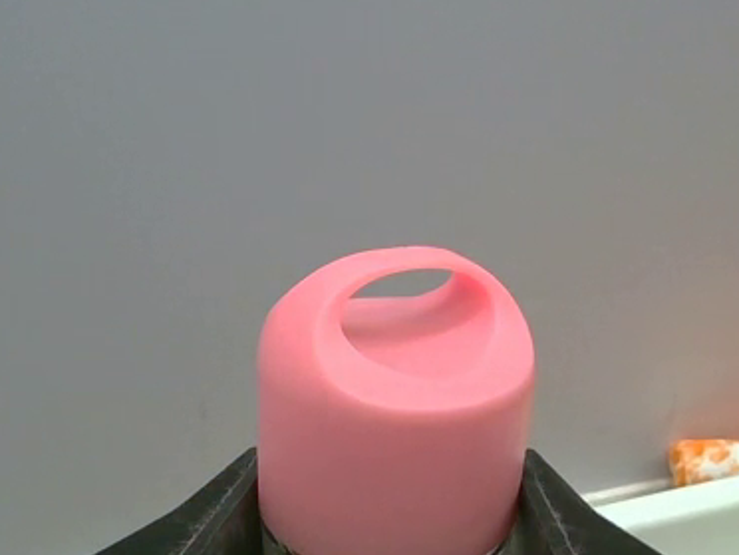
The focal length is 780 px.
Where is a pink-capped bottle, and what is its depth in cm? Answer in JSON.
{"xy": [394, 398], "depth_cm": 10.2}
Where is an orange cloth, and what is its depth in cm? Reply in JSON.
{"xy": [698, 460], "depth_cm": 52.8}
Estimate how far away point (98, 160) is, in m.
0.351
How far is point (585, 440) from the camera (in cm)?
53.0
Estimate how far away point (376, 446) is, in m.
0.103
